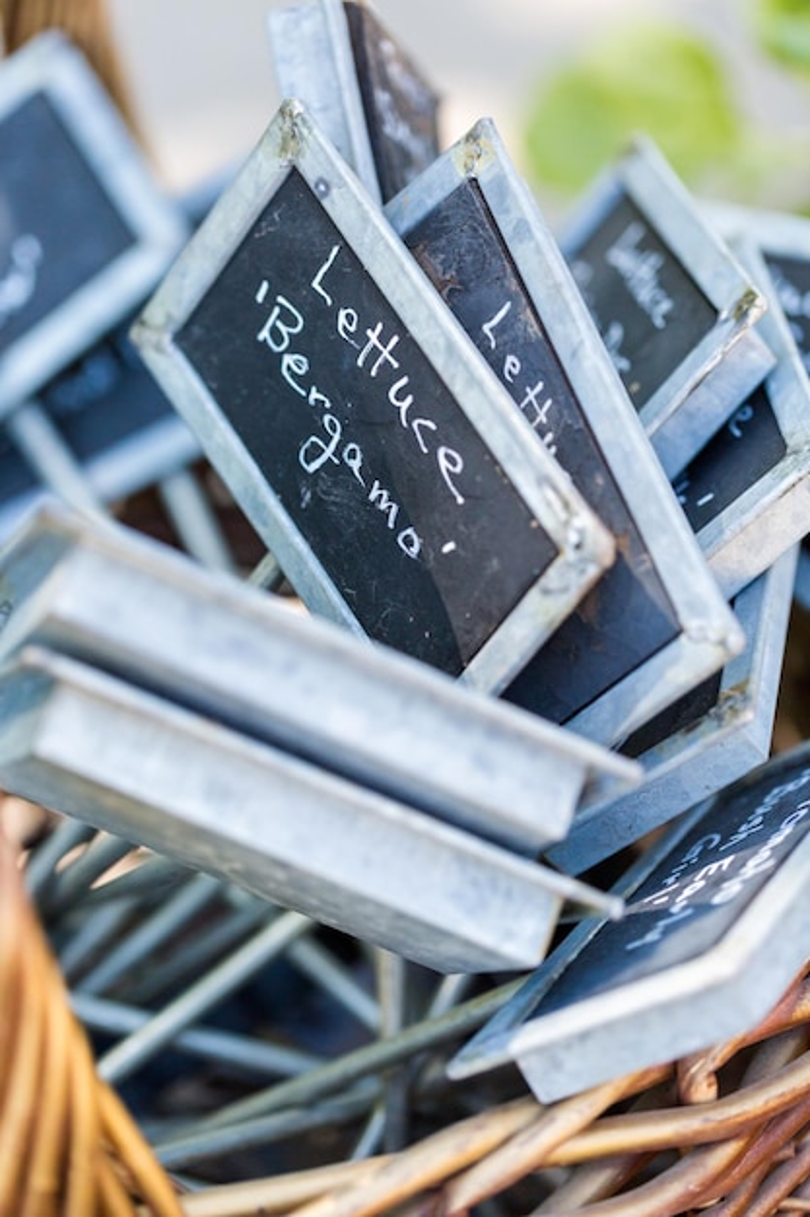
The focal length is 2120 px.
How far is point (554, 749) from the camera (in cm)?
32.0
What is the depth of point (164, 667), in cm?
31.3
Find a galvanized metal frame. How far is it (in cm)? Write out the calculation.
Pixel: (607, 430)
Edge pixels: (472, 133), (694, 681)
Apparent size = √((694 − 472)² + (681 − 133)²) = 591 px
Physical size ≈ 9.8 cm
Depth = focal length × physical size ÷ apparent size = 2120 × 9.8 ÷ 591 = 35.2 cm
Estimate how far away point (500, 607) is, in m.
0.353
